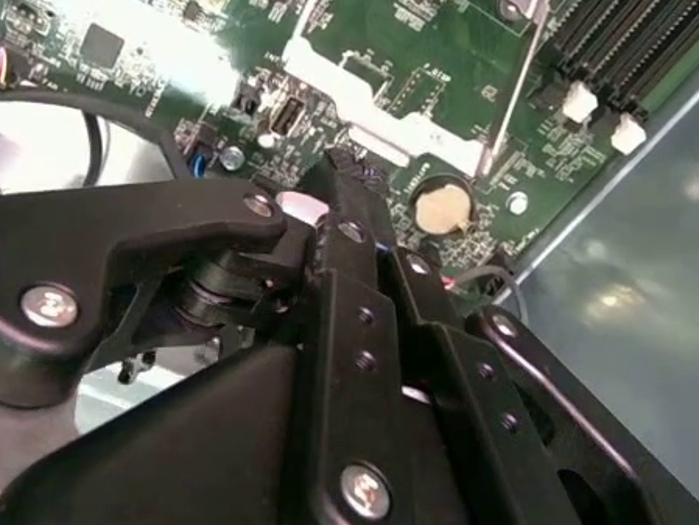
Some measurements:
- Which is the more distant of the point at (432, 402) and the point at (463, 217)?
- The point at (463, 217)
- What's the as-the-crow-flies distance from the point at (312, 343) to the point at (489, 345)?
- 36 millimeters
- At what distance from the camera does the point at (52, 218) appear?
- 79 millimeters
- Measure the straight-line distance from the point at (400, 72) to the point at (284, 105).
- 39 millimeters
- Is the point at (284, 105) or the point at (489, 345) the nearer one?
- The point at (489, 345)
